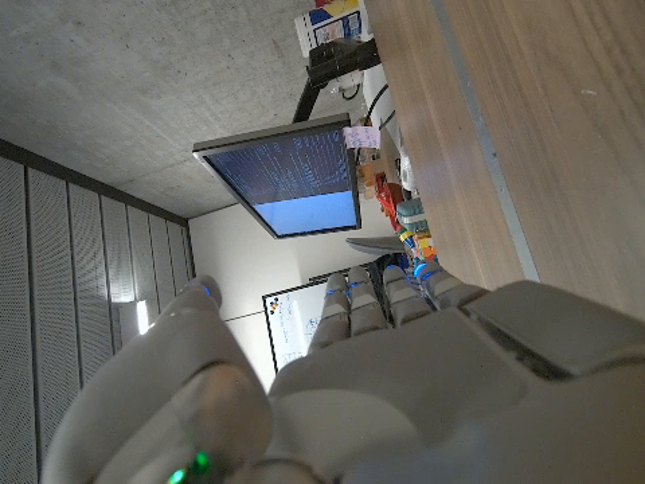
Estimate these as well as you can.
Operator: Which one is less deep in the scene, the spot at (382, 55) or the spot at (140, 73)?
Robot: the spot at (382, 55)
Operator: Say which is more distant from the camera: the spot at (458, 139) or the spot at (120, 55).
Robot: the spot at (120, 55)
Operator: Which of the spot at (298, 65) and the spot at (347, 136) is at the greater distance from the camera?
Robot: the spot at (298, 65)
